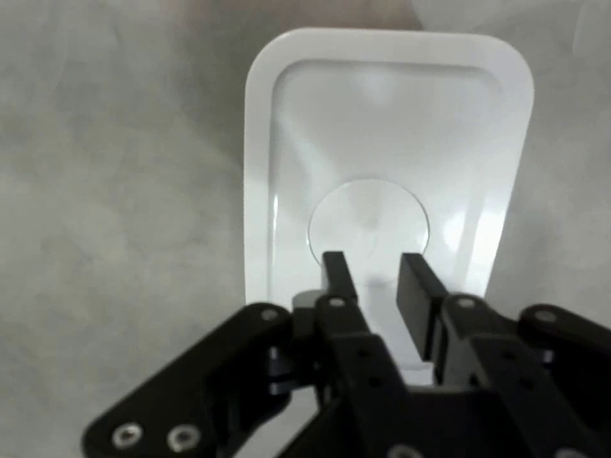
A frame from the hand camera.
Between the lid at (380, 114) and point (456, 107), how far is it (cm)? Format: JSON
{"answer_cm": 2.7}
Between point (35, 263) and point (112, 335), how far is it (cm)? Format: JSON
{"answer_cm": 9.8}
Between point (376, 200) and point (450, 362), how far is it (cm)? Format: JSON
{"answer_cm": 7.9}
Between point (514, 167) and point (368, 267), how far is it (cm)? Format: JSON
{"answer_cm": 6.8}
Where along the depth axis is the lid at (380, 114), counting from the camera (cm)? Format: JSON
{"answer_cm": 17.3}
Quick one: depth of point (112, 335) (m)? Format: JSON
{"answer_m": 0.449}
